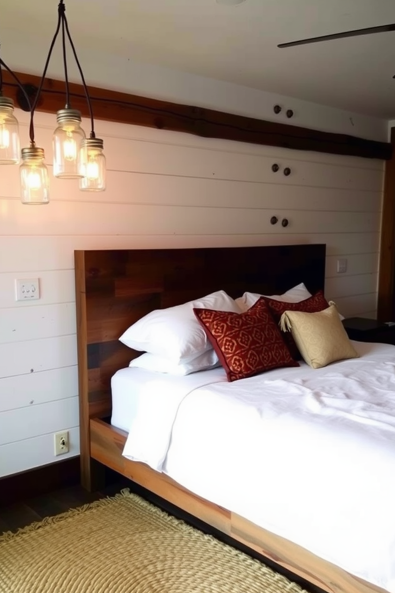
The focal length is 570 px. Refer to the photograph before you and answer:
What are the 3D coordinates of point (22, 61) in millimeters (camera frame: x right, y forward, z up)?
(-819, 2678, 1093)

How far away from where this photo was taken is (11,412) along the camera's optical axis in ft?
9.17

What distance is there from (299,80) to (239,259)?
1156mm

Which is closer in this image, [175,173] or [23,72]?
[23,72]

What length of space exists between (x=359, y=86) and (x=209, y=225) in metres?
1.33

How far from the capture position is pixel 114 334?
299 centimetres

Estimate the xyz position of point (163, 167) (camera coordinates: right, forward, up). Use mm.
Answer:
(-195, 3279, 734)

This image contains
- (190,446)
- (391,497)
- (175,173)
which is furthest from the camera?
(175,173)

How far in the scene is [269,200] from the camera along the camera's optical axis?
12.9 feet

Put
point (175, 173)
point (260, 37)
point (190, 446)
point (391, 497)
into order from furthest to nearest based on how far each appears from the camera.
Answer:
1. point (175, 173)
2. point (260, 37)
3. point (190, 446)
4. point (391, 497)

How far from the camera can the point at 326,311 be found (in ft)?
10.5

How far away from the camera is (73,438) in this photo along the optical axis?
304cm

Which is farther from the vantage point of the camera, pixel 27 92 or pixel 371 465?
pixel 27 92

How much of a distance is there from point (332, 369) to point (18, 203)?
5.71 feet

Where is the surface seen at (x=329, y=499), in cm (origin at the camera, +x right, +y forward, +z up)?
(43, 185, -65)

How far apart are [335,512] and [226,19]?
2.09 m

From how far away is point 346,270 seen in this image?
4639mm

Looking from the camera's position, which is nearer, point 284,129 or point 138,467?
point 138,467

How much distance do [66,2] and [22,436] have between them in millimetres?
2004

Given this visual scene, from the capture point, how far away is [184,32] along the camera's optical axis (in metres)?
2.73

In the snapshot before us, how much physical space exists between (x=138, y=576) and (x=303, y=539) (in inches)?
29.3

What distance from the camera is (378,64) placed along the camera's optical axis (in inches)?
128

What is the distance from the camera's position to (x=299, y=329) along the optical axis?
3022 mm
